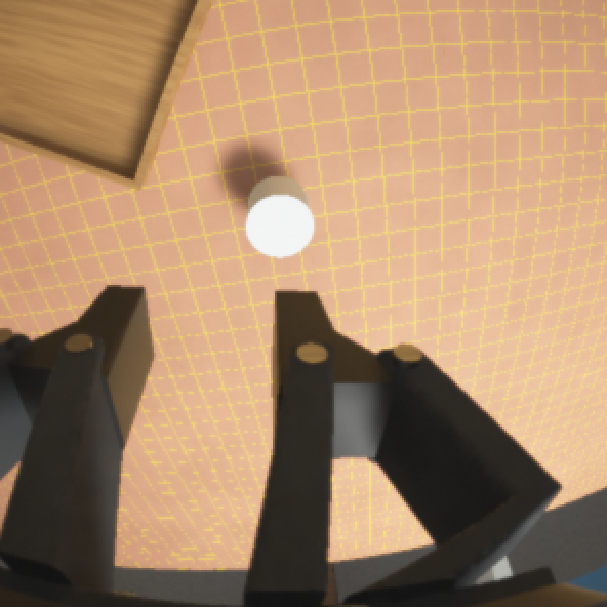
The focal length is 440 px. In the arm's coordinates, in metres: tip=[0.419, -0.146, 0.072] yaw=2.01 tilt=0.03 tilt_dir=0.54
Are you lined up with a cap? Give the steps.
Cap: pixel (279, 216)
Going straight down, the gripper lands at: (242, 150)
Offset right in the image: about 0.019 m
Offset up in the image: about -0.025 m
Image right, in the arm's axes = (cos(yaw), sin(yaw)) = (cos(2.01), sin(2.01)) = (-0.425, 0.905)
Image up, in the arm's axes = (-sin(yaw), cos(yaw)) = (-0.905, -0.425)
Move = offset right * image right + offset up * image up = 0.019 * (-0.425, 0.905) + (-0.025) * (-0.905, -0.425) = (0.015, 0.028) m
Goal = tip + move = (0.419, -0.146) + (0.015, 0.028) = (0.434, -0.118) m
Distance to move = sqrt(0.015^2 + 0.028^2) = 0.032 m
Lined up (within 0.02 m)? 0.032 >= 0.02, so no
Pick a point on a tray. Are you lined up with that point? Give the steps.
Tray: pixel (74, 50)
Going straight down, the gripper lands at: (242, 150)
Offset right in the image: about -0.086 m
Offset up in the image: about 0.055 m
Image right, in the arm's axes = (cos(yaw), sin(yaw)) = (cos(2.01), sin(2.01)) = (-0.425, 0.905)
Image up, in the arm's axes = (-sin(yaw), cos(yaw)) = (-0.905, -0.425)
Move = offset right * image right + offset up * image up = -0.086 * (-0.425, 0.905) + 0.055 * (-0.905, -0.425) = (-0.013, -0.101) m
Goal = tip + move = (0.419, -0.146) + (-0.013, -0.101) = (0.406, -0.247) m
Distance to move = sqrt((-0.013)^2 + (-0.101)^2) = 0.102 m
Lined up (within 0.02 m)? 0.102 >= 0.02, so no
